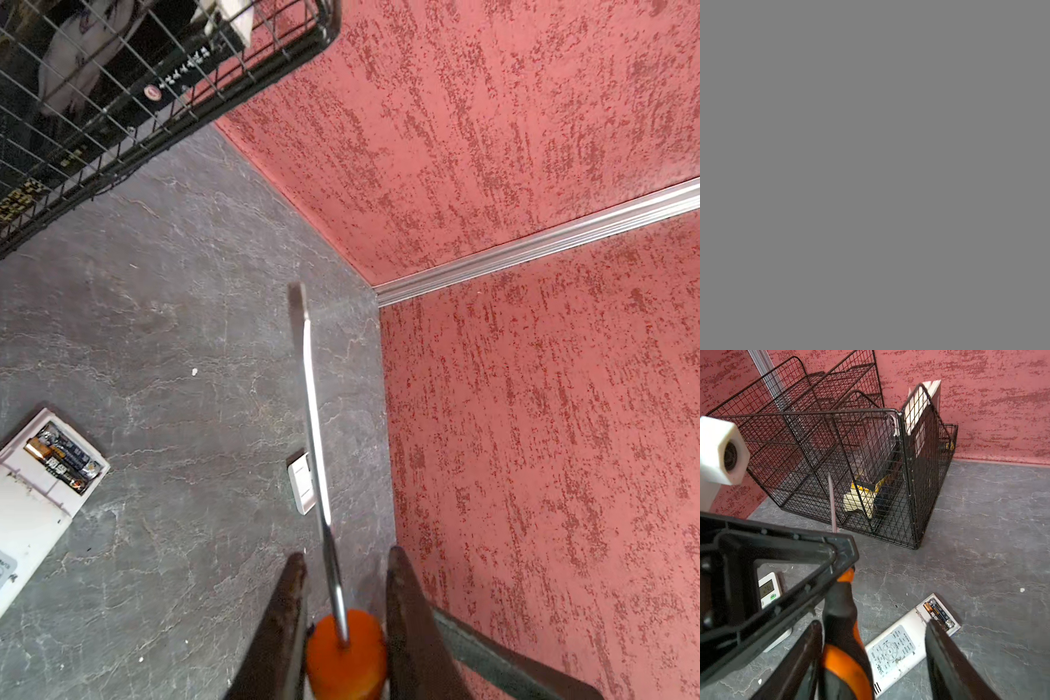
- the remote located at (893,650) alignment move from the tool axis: Right: 1.4 inches, down: 7.3 inches.
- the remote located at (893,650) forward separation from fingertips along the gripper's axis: 4.2 inches.
